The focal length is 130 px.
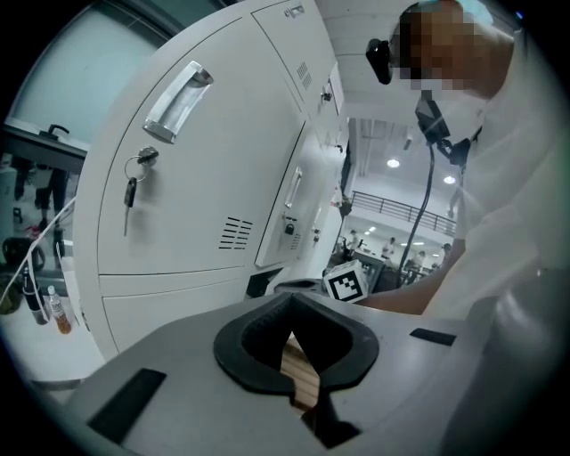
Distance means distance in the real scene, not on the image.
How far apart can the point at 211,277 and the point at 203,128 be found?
0.793 feet

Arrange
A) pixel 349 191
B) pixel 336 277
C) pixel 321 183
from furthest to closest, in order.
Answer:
pixel 349 191
pixel 321 183
pixel 336 277

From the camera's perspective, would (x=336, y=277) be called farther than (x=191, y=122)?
Yes

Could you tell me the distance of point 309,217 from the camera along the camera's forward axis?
0.561 meters

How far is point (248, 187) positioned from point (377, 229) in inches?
254.61

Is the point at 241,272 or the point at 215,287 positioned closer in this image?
the point at 215,287

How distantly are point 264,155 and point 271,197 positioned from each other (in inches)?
3.82

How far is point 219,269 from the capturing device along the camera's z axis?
0.777 feet

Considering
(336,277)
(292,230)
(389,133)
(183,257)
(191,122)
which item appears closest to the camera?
(191,122)

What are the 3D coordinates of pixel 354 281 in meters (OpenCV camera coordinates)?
(0.122, 0.099, 0.219)

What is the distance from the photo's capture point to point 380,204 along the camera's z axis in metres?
5.319

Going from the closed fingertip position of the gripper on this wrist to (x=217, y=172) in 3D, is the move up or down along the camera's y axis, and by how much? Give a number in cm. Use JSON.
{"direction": "up", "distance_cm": 13.5}

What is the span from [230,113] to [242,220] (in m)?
0.185

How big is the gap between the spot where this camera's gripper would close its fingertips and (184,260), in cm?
17.3

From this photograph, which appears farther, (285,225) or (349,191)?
(349,191)

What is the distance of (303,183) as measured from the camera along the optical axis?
16.45 inches

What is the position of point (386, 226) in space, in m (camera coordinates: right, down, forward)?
(4.308, -0.018, 5.132)

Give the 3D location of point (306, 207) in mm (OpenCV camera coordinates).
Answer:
(74, -73, 504)

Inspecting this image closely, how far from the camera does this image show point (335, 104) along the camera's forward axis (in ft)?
1.556

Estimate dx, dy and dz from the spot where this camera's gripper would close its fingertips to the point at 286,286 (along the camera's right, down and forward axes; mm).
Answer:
(-11, 92, 204)

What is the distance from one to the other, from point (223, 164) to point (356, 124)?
5.003m

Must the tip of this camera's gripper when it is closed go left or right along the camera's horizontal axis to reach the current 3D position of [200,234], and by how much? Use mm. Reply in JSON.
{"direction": "left", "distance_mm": 141}

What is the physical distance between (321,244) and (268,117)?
2.562 ft

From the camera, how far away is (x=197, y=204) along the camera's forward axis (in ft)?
0.553

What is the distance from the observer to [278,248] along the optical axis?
0.391 metres

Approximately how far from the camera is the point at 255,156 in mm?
230

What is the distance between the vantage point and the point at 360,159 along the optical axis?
16.490 ft
